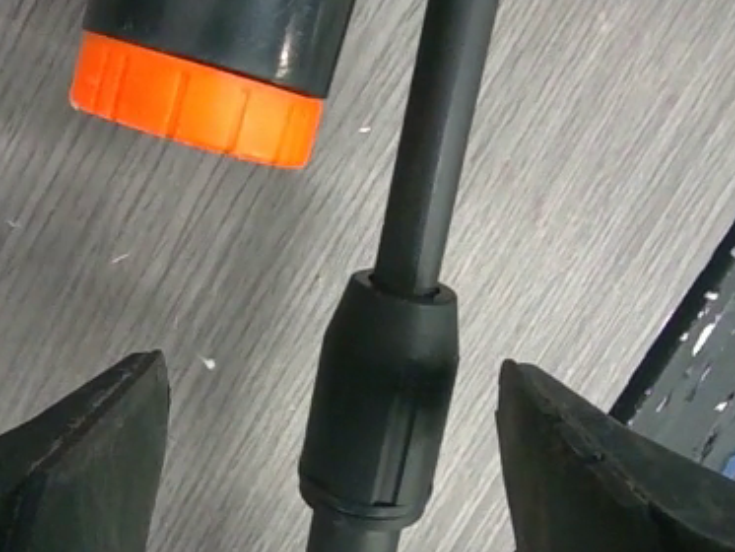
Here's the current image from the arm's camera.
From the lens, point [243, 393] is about 195 mm away.
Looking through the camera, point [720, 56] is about 220 mm away.
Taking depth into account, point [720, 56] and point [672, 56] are 17 mm apart.
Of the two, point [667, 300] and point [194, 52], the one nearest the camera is point [194, 52].
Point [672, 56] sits 213 mm from the camera.
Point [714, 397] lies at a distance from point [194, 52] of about 234 mm.
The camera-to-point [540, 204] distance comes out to 212 mm.
